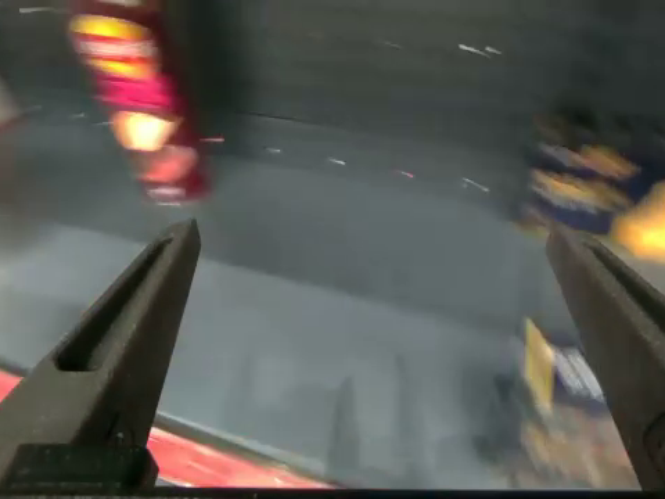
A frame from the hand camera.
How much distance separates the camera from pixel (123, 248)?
420 millimeters from the camera.
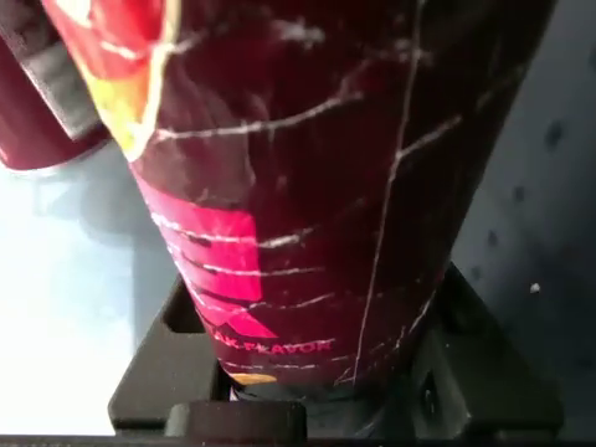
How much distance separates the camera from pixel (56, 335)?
201 millimeters from the camera.
